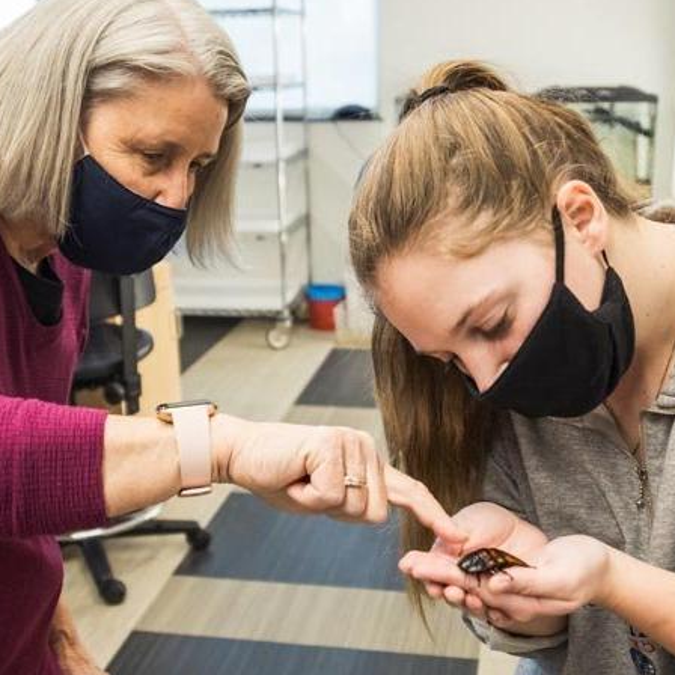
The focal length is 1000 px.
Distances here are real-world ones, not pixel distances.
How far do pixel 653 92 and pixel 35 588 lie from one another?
14.0 feet

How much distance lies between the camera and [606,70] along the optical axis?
4699mm

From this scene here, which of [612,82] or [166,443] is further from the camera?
[612,82]

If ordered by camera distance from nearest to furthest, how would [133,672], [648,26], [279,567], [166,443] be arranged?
[166,443] → [133,672] → [279,567] → [648,26]

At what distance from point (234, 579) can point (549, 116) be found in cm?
205

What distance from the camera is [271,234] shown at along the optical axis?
499cm

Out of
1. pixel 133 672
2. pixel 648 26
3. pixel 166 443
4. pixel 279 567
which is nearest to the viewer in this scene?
pixel 166 443

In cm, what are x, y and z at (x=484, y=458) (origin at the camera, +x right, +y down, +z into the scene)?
(15, 12, 102)

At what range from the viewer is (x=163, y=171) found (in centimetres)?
107

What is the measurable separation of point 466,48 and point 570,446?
4206mm

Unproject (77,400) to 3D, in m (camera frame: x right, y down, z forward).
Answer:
(-0.74, 0.18, 2.86)

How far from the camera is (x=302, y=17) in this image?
4935 millimetres

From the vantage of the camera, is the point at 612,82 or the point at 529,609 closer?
the point at 529,609

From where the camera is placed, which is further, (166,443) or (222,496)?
(222,496)

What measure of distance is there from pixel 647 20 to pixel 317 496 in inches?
172

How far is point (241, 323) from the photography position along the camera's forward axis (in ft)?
17.2

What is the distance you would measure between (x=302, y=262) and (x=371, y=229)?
172 inches

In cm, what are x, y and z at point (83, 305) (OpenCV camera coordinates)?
(-32, -4, 126)

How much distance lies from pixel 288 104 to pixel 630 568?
4.59 meters

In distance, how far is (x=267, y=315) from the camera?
5.16 m

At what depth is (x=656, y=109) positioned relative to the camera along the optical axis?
4.63 m

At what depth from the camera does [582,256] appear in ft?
2.79

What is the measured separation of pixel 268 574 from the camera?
8.87ft
